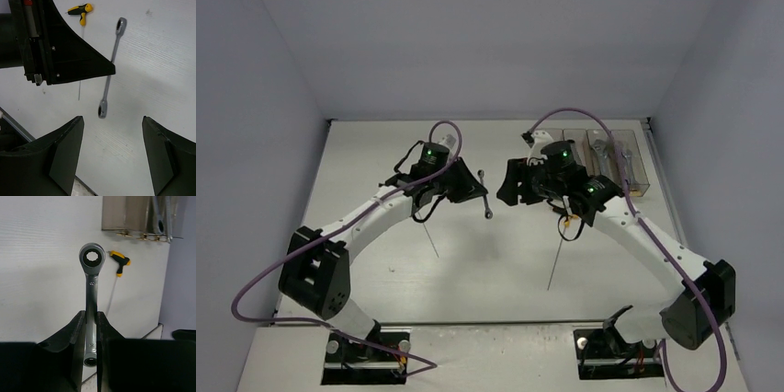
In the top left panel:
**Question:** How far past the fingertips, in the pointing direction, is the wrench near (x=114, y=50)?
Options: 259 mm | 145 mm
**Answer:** 259 mm

